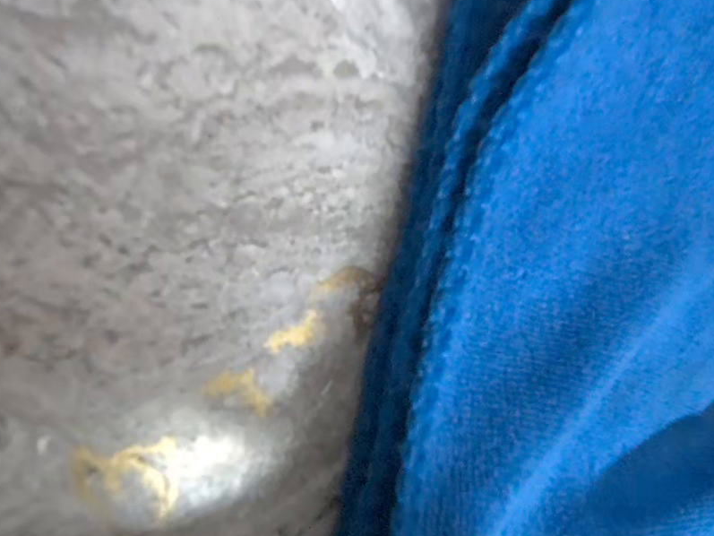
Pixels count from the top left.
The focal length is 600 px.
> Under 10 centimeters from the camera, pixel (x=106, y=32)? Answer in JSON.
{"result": true}
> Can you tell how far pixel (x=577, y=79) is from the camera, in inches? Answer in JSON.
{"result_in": 3.9}
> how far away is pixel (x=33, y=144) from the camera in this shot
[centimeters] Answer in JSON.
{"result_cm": 6.9}
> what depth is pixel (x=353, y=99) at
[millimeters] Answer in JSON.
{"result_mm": 90}
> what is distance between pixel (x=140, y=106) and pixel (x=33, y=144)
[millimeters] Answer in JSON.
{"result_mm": 12}
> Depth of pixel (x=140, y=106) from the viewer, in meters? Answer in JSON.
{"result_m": 0.074}
